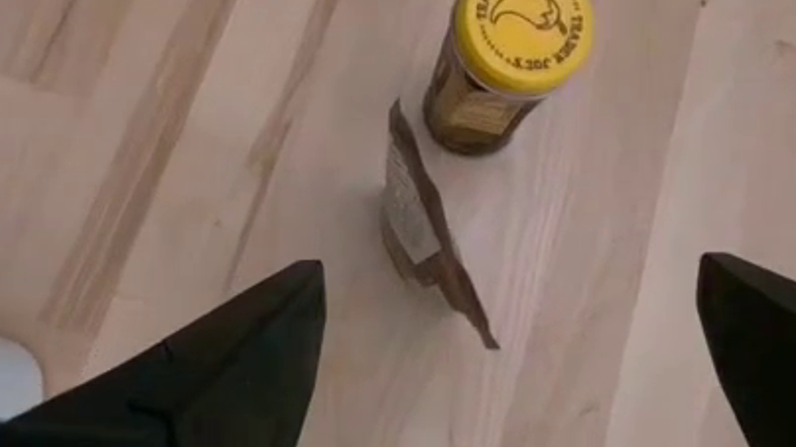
Does the TCP fall short of the yellow-lidded jar at column 519, row 40 after 10 in along its heading? Reply YES or NO.

NO

Side offset from my fingertips to the yellow-lidded jar at column 519, row 40? In inches, please. Count right as positive.

+0.6

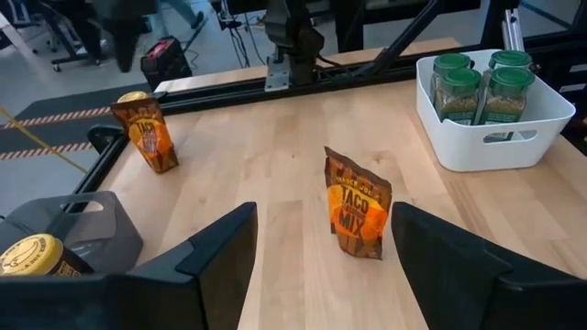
Does the TCP fall short of the taco-mix packet after 14 in along its heading? Reply YES or NO.

NO

Side offset from my fingertips to the taco-mix packet? In inches, please. Count right as positive.

+2.0

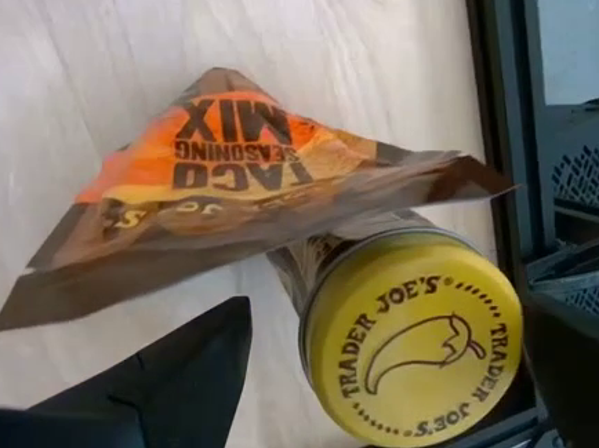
Side offset from my fingertips to the yellow-lidded jar at column 413, row 335? In inches, please. Positive means right.

+0.2

